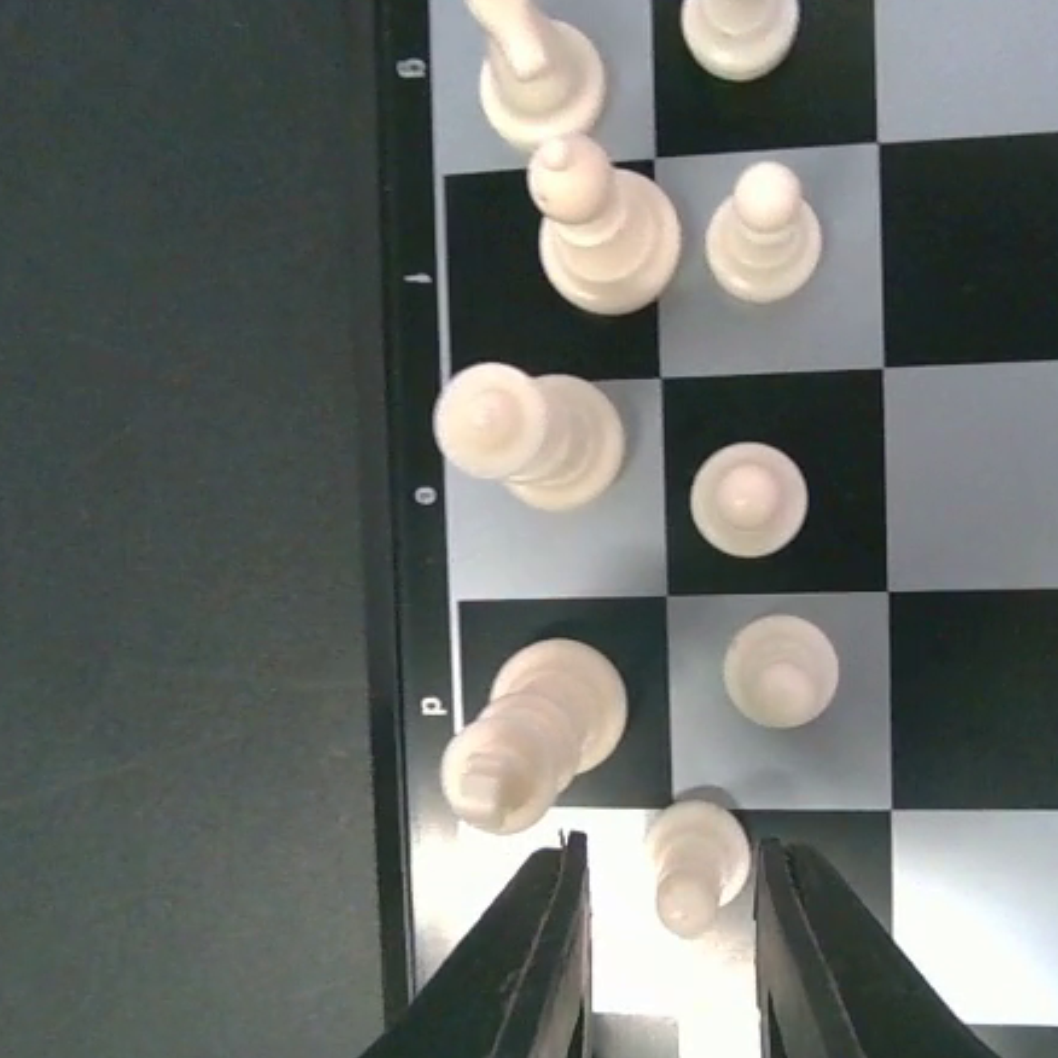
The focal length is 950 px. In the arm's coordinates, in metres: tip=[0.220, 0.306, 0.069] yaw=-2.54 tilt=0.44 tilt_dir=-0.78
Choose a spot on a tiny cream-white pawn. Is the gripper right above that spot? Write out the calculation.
Tiny cream-white pawn: pixel (699, 865)
Spot straight below the gripper: (696, 788)
Offset right in the picture ≈ 0.000 m
Offset up in the picture ≈ -0.006 m
Picture right, in the arm's axes = (cos(yaw), sin(yaw)) = (cos(-2.54), sin(-2.54)) = (-0.824, -0.566)
Picture up, in the arm's axes = (-sin(yaw), cos(yaw)) = (0.566, -0.824)
Move = offset right × picture right + offset up × picture up = 0.000 × (-0.824, -0.566) + (-0.006) × (0.566, -0.824) = (-0.003, 0.005) m
Goal = tip + move = (0.220, 0.306) + (-0.003, 0.005) = (0.217, 0.311) m
Distance to move = √((-0.003)² + 0.005²) = 0.006 m
Lined up (within 0.02 m)? 0.006 < 0.02, so yes
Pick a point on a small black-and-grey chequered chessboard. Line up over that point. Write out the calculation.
Small black-and-grey chequered chessboard: pixel (1018, 464)
Spot straight below the gripper: (696, 788)
Offset right in the picture ≈ 0.045 m
Offset up in the picture ≈ 0.047 m
Picture right, in the arm's axes = (cos(yaw), sin(yaw)) = (cos(-2.54), sin(-2.54)) = (-0.824, -0.566)
Picture up, in the arm's axes = (-sin(yaw), cos(yaw)) = (0.566, -0.824)
Move = offset right × picture right + offset up × picture up = 0.045 × (-0.824, -0.566) + 0.047 × (0.566, -0.824) = (-0.010, -0.064) m
Goal = tip + move = (0.220, 0.306) + (-0.010, -0.064) = (0.210, 0.242) m
Distance to move = √((-0.010)² + (-0.064)²) = 0.065 m
Lined up already (within 0.02 m)? 0.065 ≥ 0.02, so no
